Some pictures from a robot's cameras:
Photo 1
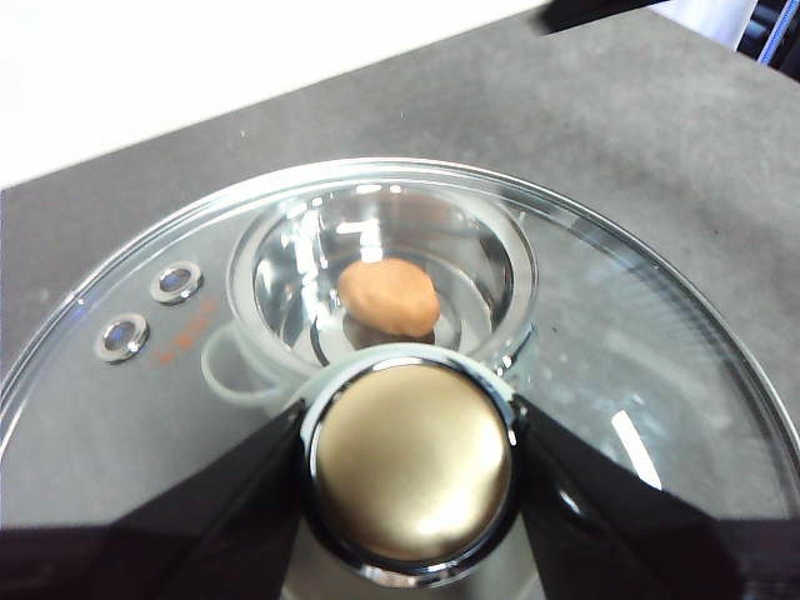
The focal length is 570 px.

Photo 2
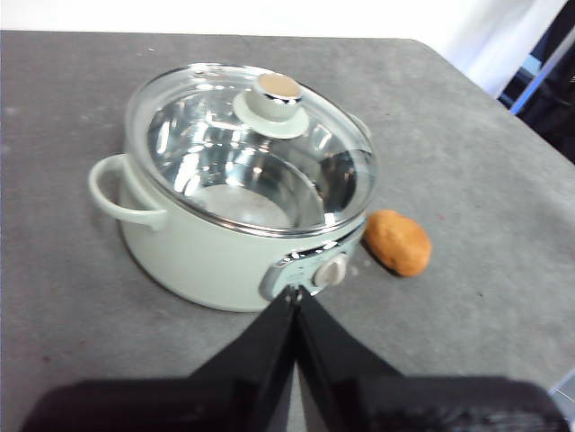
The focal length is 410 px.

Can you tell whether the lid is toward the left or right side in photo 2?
Left

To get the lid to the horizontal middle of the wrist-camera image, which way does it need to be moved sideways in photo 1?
Left

